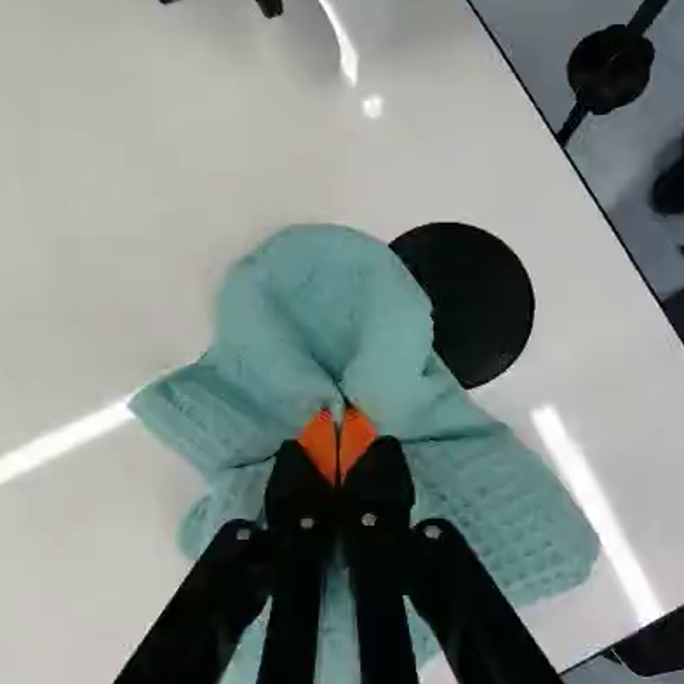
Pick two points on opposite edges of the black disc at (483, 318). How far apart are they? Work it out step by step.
Actual size ≈ 8.5 cm
Edge pixels: (443, 223), (506, 370)
Size in pixels = √((506 - 443)² + (370 - 223)²) = 160 px
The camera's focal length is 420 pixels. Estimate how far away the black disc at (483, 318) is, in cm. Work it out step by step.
Depth = focal length × actual size / size in pixels = 420 × 8.5 / 160 = 22.3 cm
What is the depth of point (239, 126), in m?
0.236
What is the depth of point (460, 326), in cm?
21.8
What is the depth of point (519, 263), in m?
0.220
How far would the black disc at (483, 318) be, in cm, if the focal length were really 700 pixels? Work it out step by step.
Depth = focal length × actual size / size in pixels = 700 × 8.5 / 160 = 37.2 cm
